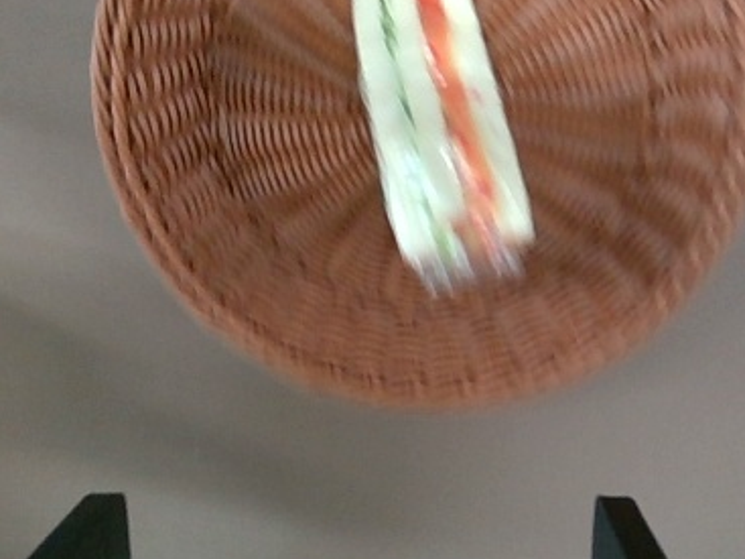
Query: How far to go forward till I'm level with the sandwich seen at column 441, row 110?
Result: 15.7 centimetres
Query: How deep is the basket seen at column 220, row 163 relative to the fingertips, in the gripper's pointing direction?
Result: 26.0 centimetres
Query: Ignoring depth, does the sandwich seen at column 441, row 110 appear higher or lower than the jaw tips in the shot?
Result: higher
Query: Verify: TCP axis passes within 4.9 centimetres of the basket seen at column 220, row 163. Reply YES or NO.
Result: NO
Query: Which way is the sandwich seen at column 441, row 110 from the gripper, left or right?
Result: right
